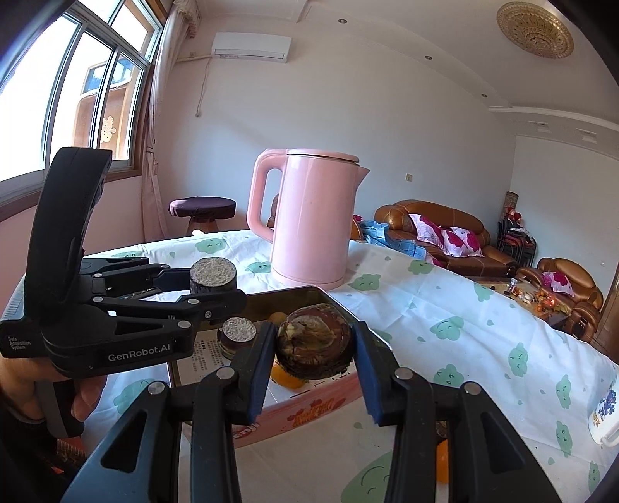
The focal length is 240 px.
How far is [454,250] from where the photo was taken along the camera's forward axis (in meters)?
2.263

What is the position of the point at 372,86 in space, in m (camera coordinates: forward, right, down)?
(2.235, 0.726, -1.953)

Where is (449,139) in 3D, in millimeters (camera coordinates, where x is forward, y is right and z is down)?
(2659, 1946, -1610)

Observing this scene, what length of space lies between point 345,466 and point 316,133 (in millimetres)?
2627

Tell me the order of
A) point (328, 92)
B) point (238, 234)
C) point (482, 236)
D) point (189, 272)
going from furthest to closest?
point (482, 236) → point (328, 92) → point (238, 234) → point (189, 272)

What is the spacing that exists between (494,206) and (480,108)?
1.744 metres

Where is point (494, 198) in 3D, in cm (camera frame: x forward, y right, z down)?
(317.4, 323.4, -99.5)

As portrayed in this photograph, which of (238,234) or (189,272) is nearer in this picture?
(189,272)

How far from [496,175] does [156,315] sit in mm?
4648

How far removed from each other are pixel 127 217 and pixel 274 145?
5.188ft

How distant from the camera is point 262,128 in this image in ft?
7.173

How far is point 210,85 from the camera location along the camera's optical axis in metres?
1.869

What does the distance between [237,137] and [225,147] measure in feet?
0.503

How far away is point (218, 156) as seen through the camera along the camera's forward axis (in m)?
2.180

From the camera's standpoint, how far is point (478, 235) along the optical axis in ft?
9.252

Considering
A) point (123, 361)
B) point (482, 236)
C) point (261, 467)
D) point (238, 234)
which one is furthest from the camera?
point (482, 236)

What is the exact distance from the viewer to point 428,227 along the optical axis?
2283mm

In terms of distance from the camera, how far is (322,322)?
10.6 cm

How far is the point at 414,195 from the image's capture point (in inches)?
111.26

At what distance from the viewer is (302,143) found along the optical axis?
92.05 inches

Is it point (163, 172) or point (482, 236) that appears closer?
point (163, 172)

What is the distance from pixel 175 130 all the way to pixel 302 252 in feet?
8.020

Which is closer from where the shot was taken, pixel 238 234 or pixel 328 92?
pixel 238 234
